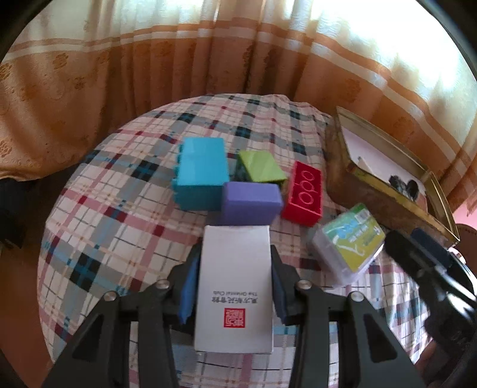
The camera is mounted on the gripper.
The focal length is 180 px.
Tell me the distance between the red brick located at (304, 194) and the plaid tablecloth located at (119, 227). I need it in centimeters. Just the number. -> 15.6
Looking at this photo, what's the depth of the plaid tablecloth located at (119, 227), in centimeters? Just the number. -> 12.1
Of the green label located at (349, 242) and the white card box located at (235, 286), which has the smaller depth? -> white card box
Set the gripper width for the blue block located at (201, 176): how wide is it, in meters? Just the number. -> 0.041
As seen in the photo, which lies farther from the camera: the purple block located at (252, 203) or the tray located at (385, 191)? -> tray
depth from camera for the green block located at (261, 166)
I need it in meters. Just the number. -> 0.149
